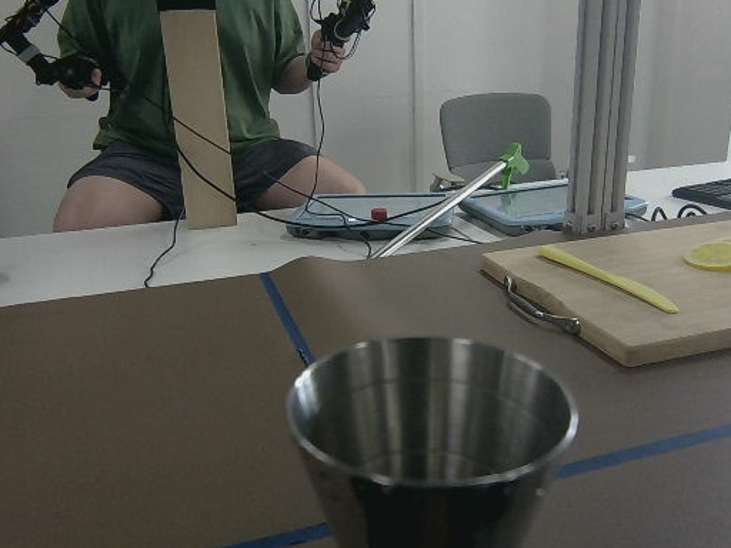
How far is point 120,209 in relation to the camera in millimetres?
1377

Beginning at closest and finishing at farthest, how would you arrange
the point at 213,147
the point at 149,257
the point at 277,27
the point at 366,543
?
the point at 366,543 → the point at 149,257 → the point at 213,147 → the point at 277,27

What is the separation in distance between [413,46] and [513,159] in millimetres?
1460

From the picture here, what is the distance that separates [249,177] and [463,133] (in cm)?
108.5

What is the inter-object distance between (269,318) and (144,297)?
14.3 cm

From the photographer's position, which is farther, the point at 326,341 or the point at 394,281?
the point at 394,281

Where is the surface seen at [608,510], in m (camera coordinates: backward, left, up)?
(-0.337, -0.123, -0.120)

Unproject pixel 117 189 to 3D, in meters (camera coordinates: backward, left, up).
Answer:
(-1.396, 0.520, 0.179)

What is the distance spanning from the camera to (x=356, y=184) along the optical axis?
1.544 meters

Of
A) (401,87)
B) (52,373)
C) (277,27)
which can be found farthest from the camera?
(401,87)

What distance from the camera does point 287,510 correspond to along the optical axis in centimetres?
34.7

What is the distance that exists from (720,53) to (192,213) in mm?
2102

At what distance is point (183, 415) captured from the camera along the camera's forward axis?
0.439 m

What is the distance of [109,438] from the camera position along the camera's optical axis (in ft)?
1.368

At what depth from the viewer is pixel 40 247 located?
1.185 metres

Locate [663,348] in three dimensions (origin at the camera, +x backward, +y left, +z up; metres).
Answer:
(-0.478, -0.215, -0.054)

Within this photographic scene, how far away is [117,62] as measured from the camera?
1.527 m

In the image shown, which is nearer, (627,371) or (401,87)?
(627,371)

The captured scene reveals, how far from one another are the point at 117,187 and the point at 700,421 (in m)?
1.258

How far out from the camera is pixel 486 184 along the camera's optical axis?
1.414 m

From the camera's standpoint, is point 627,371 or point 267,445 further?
point 627,371

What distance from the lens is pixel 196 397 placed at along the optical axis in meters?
0.461

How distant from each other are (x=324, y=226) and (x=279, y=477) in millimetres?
811
